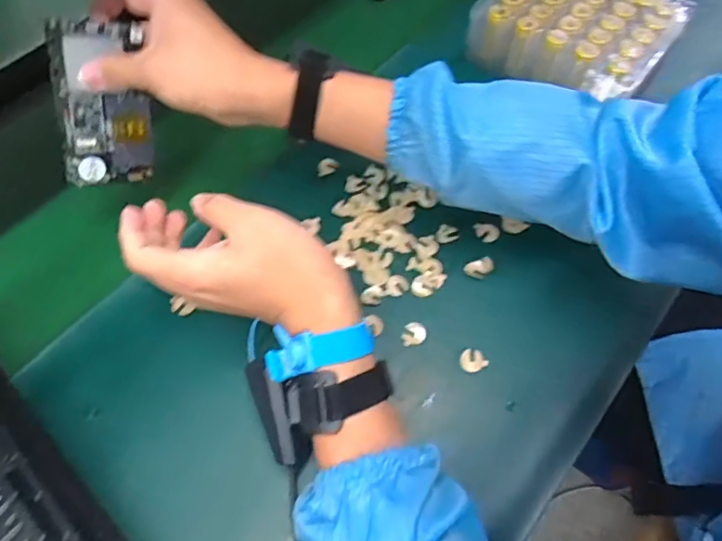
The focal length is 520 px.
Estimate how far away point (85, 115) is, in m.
0.405
